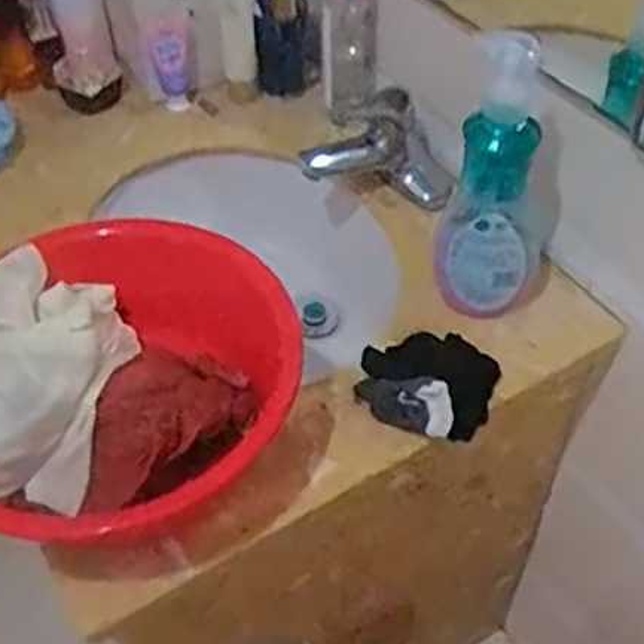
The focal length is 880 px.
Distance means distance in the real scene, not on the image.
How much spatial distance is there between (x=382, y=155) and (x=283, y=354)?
371mm

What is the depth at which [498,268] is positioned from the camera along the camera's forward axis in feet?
2.80

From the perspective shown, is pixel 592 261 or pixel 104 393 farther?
pixel 592 261

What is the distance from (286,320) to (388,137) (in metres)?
0.35

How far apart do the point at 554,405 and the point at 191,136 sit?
1.896 ft

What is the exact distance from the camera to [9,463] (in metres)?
0.63

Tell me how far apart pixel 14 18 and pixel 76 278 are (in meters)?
0.60

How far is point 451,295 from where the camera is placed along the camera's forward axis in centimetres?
86.9

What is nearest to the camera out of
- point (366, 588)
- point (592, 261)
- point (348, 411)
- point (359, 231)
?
point (348, 411)

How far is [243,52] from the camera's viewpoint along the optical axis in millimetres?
1126

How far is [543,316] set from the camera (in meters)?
0.90

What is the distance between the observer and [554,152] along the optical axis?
2.887ft

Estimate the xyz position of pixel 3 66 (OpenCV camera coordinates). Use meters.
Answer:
(-0.424, -0.341, 1.173)

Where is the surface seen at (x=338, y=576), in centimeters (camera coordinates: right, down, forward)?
(1.7, 27.0, 94.6)

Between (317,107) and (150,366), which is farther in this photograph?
(317,107)

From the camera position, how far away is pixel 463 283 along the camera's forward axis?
85.9 cm

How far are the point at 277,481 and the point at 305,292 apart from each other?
410 mm

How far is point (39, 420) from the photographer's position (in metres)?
0.66

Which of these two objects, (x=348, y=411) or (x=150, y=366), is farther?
(x=348, y=411)

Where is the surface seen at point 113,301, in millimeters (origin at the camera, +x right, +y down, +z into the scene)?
(-190, -19, 809)

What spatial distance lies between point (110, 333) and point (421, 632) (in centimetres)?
66.4

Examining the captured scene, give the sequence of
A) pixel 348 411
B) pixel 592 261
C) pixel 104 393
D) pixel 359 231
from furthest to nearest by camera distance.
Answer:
pixel 359 231
pixel 592 261
pixel 348 411
pixel 104 393

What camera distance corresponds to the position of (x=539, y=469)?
1.09m
